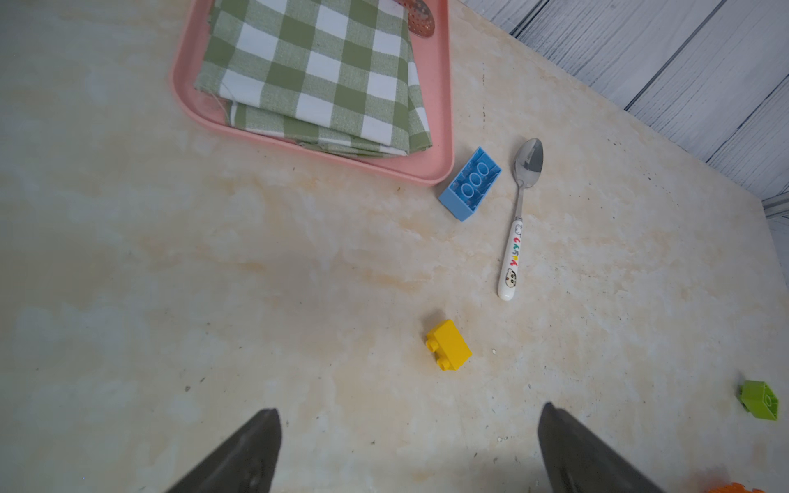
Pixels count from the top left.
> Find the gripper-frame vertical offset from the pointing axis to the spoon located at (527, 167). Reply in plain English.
For the arm to point straight at the spoon located at (527, 167), its up/down shift in the tool frame is 37 mm up.
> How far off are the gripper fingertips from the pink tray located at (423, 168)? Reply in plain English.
Measured from the fingertips, the pink tray located at (423, 168) is 213 mm away.
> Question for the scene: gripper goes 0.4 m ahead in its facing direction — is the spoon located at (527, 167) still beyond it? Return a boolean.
false
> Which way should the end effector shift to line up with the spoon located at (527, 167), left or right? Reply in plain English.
Relative to my fingers, the spoon located at (527, 167) is on my right.
